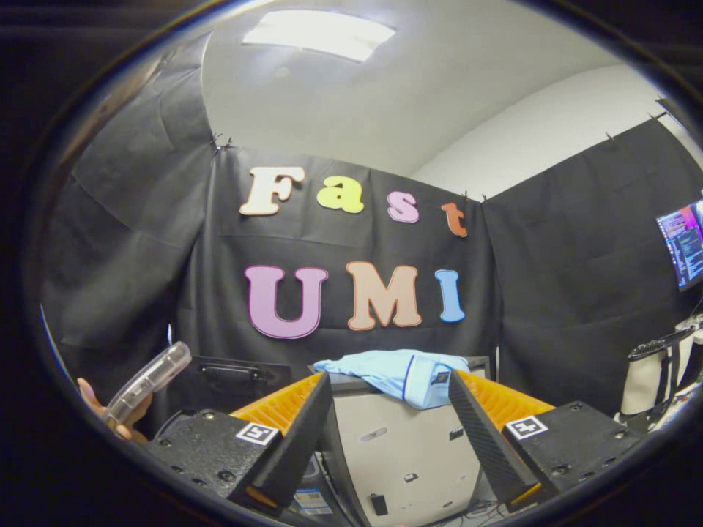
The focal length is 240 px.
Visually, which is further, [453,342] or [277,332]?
[453,342]

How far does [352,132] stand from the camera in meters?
2.169

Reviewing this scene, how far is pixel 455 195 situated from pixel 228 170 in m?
1.404

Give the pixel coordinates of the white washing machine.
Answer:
[409,454]

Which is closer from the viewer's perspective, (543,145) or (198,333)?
(198,333)

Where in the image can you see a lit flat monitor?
(691, 241)

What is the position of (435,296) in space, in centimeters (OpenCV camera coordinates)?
(38.1, 17.1, 104.2)

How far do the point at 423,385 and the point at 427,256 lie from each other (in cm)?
90.9

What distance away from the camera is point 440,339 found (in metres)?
0.963

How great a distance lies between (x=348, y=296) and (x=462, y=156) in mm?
2129

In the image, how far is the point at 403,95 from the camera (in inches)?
64.73

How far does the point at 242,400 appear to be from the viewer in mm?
468

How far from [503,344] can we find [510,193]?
1.143m

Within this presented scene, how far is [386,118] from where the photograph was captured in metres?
1.966

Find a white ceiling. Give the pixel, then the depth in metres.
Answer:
[431, 95], 1.603 metres

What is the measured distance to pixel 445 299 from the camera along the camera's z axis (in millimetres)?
1054

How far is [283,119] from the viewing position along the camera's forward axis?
1.878m

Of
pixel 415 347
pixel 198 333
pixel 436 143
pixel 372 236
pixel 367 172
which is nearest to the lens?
pixel 198 333

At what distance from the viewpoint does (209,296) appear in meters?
0.735

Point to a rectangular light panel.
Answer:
(318, 33)

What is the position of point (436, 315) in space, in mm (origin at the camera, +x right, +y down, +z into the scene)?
(373, 266, 1003)
